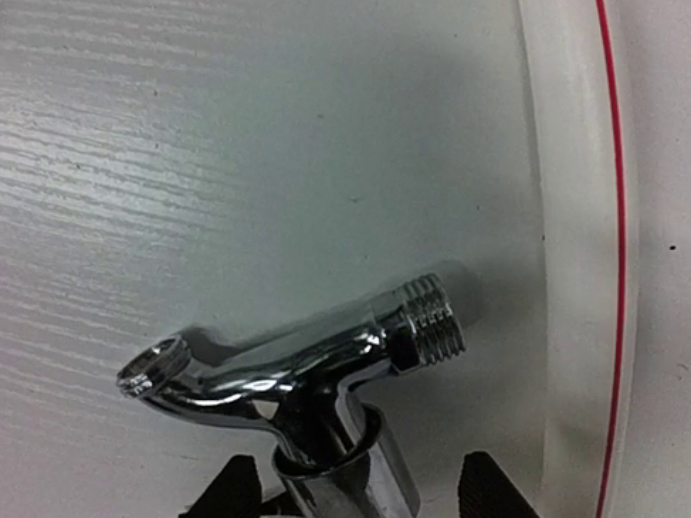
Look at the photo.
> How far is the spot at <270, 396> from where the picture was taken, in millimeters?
102 mm
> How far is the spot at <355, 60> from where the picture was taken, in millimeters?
111 mm
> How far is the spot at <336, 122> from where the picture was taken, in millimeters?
113 mm
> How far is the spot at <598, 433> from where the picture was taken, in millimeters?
118 mm
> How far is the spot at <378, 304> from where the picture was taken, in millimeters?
115 mm
